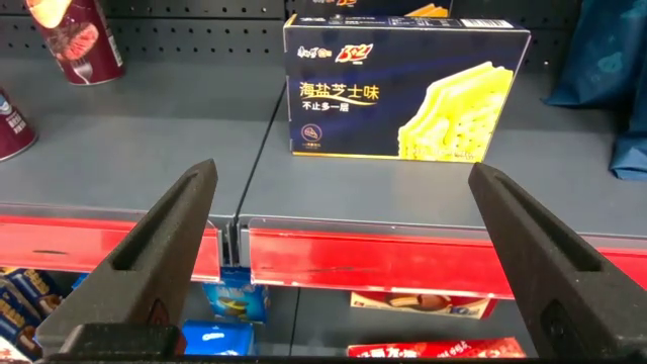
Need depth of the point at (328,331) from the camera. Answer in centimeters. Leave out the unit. 61.3
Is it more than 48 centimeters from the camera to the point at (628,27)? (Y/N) N
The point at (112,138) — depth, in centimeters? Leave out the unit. 31.3
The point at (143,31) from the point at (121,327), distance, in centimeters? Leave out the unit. 48.9
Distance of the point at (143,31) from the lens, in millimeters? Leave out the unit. 441
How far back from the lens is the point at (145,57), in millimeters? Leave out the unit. 463
